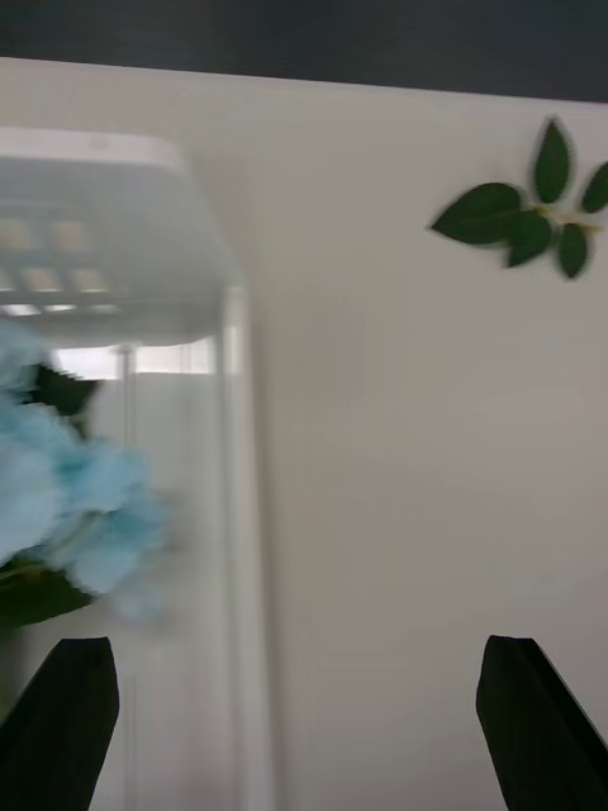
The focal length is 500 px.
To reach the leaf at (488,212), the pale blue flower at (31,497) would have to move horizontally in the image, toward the right.
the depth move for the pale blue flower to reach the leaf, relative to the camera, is farther
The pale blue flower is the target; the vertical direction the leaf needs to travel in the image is down.
